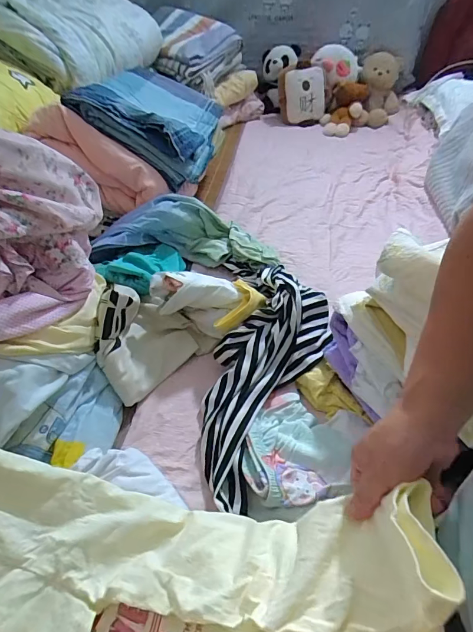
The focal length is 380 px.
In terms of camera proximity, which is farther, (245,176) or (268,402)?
(245,176)

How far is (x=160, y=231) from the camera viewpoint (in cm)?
77.1

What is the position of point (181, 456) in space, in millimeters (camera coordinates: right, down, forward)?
(-74, 190, 519)

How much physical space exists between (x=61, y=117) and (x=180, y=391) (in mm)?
563

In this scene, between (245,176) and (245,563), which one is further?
(245,176)

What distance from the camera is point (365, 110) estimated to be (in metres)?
1.474

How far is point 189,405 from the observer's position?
0.572 meters

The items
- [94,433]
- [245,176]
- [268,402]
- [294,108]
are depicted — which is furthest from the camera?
[294,108]

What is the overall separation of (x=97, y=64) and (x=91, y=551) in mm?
1048

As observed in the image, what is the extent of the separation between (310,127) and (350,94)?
0.218 m

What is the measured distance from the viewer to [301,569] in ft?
1.082

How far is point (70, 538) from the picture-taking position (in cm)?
38.9

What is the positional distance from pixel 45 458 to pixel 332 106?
4.855ft

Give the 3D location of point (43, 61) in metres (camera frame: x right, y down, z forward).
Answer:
(-0.435, -0.573, 0.866)

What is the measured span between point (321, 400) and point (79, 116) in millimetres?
680

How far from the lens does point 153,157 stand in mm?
778

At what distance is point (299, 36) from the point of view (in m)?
1.524

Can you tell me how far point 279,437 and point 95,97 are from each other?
71.9cm

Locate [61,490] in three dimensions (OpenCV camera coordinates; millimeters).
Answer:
(-188, 187, 412)

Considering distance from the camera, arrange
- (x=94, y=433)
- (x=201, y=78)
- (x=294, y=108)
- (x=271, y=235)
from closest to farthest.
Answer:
(x=94, y=433) → (x=271, y=235) → (x=201, y=78) → (x=294, y=108)

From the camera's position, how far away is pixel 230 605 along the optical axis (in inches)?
13.29

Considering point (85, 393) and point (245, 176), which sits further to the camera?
point (245, 176)

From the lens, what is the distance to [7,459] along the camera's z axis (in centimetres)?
39.7
